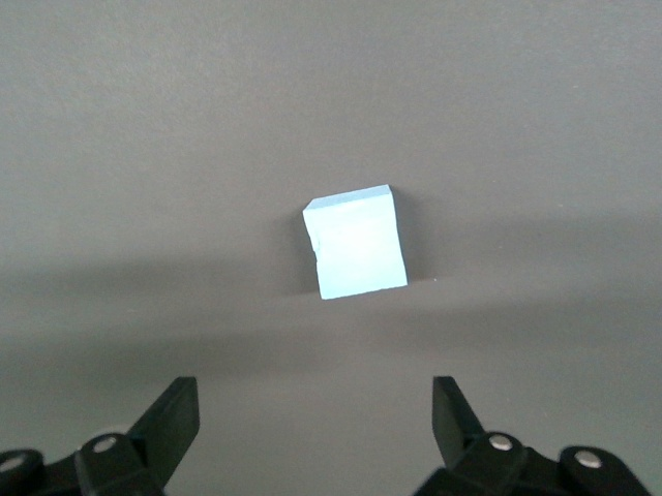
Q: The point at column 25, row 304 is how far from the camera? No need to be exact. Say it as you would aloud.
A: Thirty-four centimetres.
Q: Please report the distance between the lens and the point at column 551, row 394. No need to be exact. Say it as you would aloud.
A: Thirty-four centimetres.
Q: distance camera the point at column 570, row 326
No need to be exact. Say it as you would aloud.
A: Thirty-three centimetres.
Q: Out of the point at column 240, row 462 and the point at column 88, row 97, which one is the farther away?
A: The point at column 240, row 462.
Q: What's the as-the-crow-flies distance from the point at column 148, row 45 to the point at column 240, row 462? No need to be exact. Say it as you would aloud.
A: Thirty-six centimetres.
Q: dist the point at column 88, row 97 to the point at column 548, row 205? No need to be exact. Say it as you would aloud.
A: Thirty-six centimetres.
